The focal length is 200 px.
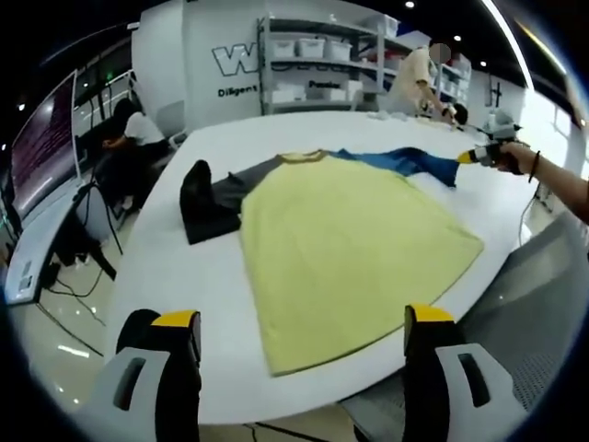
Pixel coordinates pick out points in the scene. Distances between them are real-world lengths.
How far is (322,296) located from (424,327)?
0.13 meters

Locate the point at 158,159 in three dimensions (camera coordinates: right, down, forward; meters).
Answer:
(-1.320, -0.574, 1.438)

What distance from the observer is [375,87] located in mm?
2430

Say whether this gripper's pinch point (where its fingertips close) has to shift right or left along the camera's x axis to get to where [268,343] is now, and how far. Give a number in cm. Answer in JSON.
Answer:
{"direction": "left", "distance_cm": 2.6}

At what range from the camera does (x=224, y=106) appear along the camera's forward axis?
7.022 ft

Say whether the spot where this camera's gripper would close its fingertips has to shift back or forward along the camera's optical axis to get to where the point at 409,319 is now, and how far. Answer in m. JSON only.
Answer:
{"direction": "back", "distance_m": 0.041}

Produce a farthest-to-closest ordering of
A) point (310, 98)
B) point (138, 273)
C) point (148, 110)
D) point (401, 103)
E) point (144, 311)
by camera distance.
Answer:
point (310, 98), point (148, 110), point (401, 103), point (138, 273), point (144, 311)

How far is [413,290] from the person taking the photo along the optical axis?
190mm

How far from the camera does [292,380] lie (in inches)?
5.10

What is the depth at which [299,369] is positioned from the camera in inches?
5.43

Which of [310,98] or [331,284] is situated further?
[310,98]

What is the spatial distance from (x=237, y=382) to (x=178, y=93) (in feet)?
8.39

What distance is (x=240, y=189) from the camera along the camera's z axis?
363mm

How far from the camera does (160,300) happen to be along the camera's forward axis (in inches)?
7.28

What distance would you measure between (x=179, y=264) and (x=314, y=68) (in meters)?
3.00

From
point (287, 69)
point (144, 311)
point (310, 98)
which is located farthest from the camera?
point (310, 98)

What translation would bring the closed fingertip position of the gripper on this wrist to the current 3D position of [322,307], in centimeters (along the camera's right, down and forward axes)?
(2.7, 3.8, 6.2)

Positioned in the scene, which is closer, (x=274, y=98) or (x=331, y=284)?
(x=331, y=284)

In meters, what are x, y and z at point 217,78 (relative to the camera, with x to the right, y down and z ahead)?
(-1.045, -1.831, 1.878)

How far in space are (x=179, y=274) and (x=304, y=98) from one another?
8.038 ft

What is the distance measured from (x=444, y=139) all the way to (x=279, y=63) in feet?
7.63

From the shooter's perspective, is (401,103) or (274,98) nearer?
(401,103)

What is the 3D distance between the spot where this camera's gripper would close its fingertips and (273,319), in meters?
0.07

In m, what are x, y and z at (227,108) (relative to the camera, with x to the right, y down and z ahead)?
(-0.940, -1.493, 2.172)

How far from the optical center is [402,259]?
0.23 metres

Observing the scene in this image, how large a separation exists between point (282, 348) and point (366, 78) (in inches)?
137.76

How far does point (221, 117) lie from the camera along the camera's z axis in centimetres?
220.8
